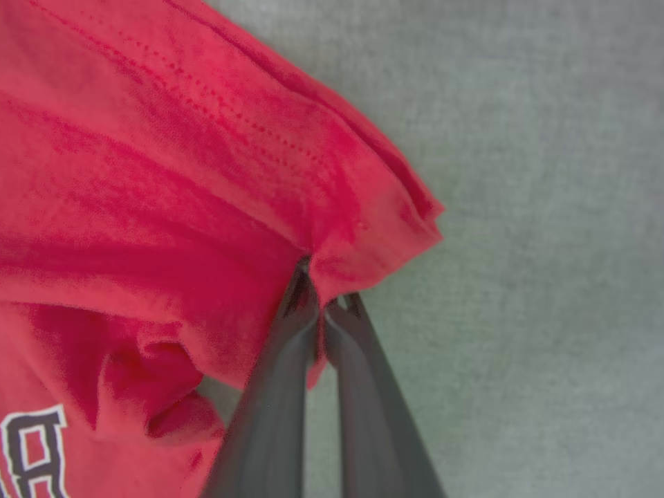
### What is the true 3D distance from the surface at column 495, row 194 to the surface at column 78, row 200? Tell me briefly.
About 121 millimetres.

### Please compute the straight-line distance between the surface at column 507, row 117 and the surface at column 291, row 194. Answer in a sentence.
They're about 63 millimetres apart.

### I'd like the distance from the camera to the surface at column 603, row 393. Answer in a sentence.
Its depth is about 129 millimetres.

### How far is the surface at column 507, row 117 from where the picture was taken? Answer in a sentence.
That's 93 millimetres.

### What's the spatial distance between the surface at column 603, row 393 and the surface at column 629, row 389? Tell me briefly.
~10 millimetres

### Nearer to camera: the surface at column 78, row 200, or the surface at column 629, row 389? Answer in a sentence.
The surface at column 78, row 200 is in front.

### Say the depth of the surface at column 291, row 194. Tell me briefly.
95 millimetres or so.

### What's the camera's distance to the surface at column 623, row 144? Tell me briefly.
About 97 millimetres.

